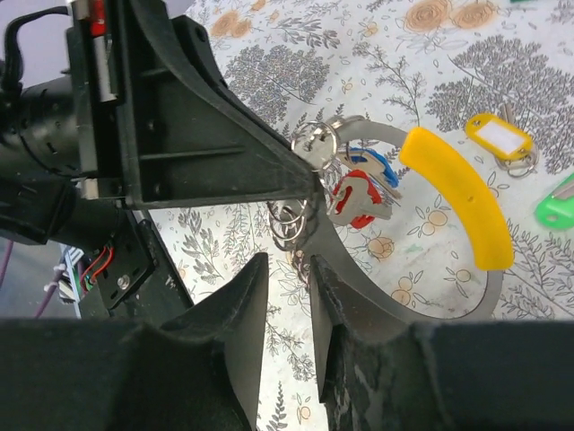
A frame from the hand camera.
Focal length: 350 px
Does reaching the blue tag @ (391, 180) mean moving the hand left or right? Reply in plain English.
That's right.

Identify whether the red-tagged key @ (360, 222) is left or right of the gripper in the image. Reply in plain English.
I'm going with right.

Looking at this frame, how far are the fingertips from the yellow tag @ (493, 134)? Report lengths in centimeters. Reply in plain English.
Around 18.4 centimeters, I'd say.

